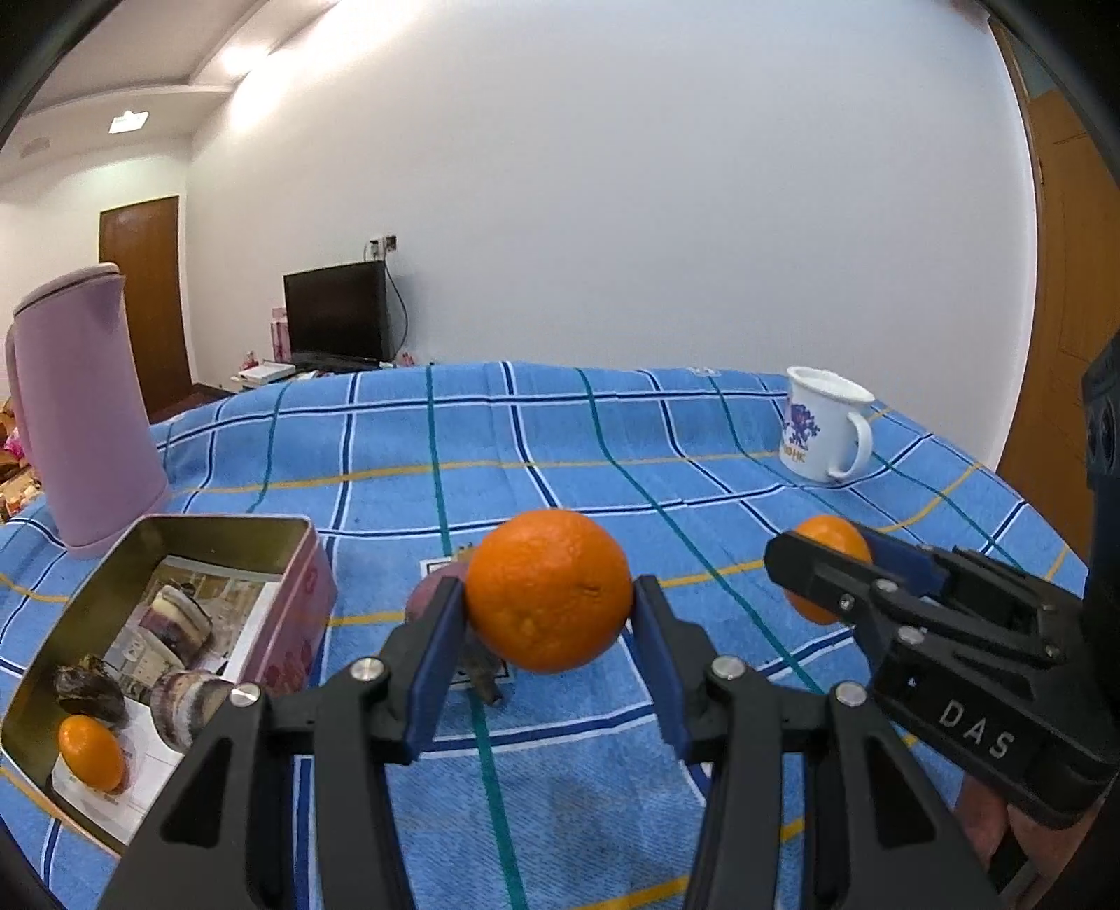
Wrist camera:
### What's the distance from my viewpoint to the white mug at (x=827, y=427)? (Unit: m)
~0.346 m

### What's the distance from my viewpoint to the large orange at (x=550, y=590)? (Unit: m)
~0.102 m

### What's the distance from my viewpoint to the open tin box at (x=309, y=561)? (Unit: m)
~0.188 m

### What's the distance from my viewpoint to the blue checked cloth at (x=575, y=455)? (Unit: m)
~0.389 m

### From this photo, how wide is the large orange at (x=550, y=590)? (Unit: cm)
~4.5 cm

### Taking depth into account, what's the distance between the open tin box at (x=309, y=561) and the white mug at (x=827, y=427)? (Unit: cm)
~42.8 cm

